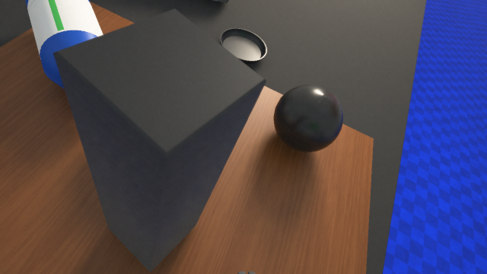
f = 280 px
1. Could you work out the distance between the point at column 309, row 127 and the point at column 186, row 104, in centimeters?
18 cm
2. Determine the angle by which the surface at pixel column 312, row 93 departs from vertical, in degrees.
70 deg
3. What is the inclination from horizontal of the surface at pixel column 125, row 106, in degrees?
0 deg
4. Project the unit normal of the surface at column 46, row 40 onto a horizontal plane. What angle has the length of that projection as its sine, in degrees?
44 deg
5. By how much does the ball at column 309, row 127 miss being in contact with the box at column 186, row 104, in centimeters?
11 cm
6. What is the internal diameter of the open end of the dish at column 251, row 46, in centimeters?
6 cm
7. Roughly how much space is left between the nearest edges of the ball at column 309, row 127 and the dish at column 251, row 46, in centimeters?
8 cm
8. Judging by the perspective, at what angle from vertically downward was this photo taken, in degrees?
38 deg
